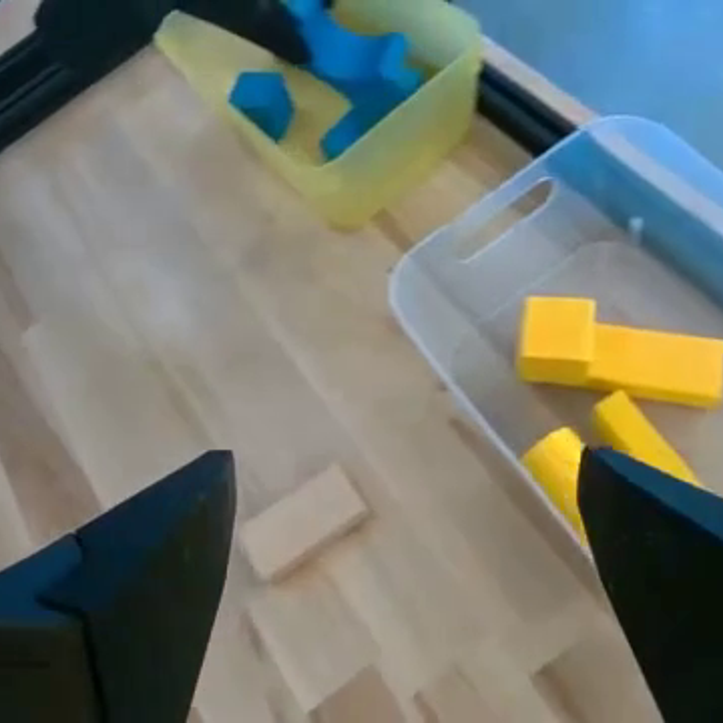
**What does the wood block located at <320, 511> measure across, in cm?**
3.1 cm

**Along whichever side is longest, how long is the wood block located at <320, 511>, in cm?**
6.1 cm

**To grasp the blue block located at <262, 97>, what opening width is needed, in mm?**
42 mm

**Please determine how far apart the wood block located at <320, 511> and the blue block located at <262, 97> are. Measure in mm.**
266 mm

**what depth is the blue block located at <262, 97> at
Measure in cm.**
41.8 cm

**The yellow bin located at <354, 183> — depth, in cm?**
36.3 cm

